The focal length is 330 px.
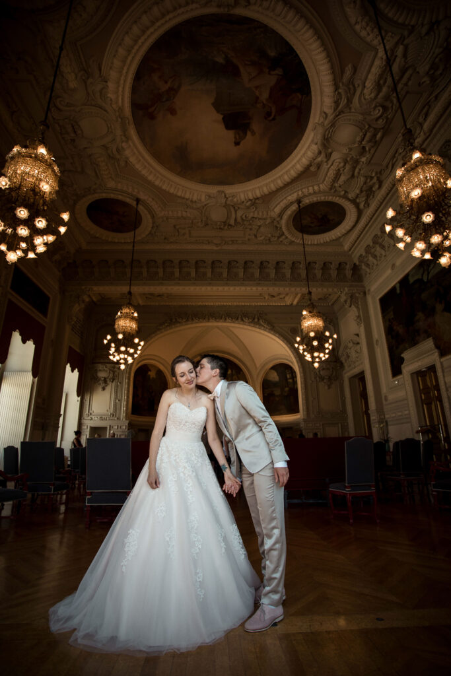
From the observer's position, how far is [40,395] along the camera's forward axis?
8672 millimetres

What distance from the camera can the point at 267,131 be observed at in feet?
22.8

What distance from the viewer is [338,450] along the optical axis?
19.9 ft

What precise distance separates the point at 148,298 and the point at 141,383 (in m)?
3.78

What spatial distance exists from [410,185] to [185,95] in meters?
4.70

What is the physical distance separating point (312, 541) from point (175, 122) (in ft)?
24.7

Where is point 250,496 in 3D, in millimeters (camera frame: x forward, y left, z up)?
(2092, -158, -995)

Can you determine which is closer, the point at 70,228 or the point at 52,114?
the point at 52,114

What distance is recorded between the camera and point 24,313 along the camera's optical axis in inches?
309

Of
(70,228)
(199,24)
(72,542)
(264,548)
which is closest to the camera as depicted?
(264,548)

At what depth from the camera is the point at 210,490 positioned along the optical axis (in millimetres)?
2023

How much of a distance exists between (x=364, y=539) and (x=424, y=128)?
22.8 feet

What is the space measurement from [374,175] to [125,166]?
5.62m

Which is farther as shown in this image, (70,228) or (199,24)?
(70,228)

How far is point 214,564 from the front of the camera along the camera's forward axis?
5.89 feet

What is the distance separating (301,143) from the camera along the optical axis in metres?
6.99

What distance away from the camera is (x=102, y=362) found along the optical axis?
1208cm

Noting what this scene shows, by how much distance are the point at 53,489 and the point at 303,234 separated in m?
8.56

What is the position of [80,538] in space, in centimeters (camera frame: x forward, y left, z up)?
(365, 160, -220)

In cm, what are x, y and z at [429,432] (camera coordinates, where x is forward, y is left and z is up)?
(686, -421, -194)

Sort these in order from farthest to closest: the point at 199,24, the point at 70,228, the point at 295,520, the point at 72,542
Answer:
the point at 70,228, the point at 199,24, the point at 295,520, the point at 72,542

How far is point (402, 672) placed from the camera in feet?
4.37

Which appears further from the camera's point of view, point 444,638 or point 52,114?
point 52,114
